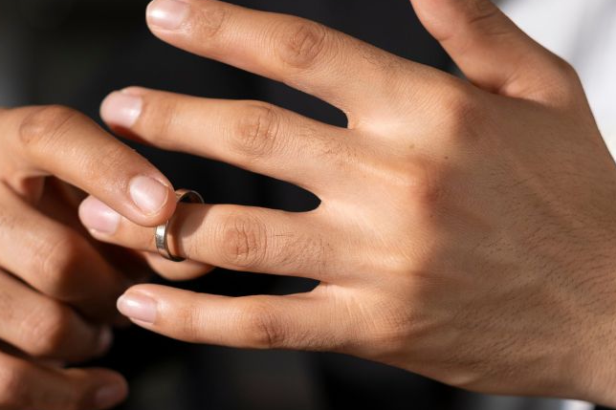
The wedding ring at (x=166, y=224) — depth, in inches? Around 14.2 inches
